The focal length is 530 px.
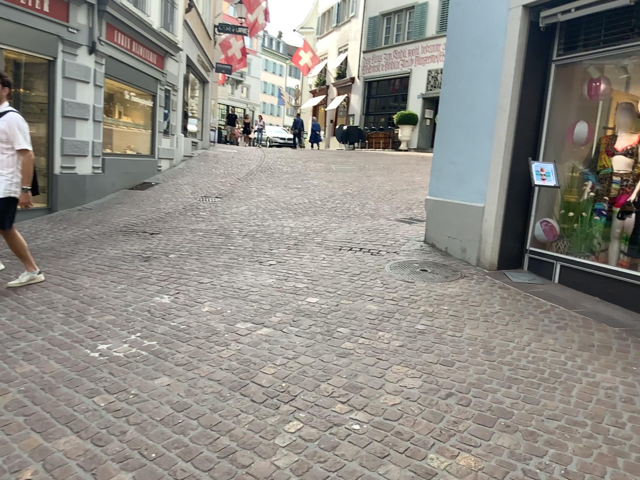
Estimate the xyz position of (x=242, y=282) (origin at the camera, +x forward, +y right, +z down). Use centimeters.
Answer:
(481, -65, 38)

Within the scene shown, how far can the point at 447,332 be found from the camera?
12.2 feet

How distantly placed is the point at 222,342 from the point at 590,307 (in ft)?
10.1

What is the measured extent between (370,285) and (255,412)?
2.38 metres

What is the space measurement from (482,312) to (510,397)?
4.75 ft

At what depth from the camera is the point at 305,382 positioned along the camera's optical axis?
9.59ft

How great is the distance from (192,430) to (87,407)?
2.03ft

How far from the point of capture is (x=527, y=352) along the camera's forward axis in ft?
11.2

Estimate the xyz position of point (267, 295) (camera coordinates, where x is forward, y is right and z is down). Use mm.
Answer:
(4473, -398, 461)

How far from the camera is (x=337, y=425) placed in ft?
8.17

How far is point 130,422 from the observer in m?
2.52

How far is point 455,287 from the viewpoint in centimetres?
484

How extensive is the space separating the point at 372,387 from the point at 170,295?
2.25m

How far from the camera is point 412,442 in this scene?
2348mm

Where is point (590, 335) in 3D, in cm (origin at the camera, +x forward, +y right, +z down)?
(378, 196, 67)

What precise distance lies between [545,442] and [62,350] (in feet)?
9.30

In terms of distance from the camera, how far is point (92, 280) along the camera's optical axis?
4898 millimetres

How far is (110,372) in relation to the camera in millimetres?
3062
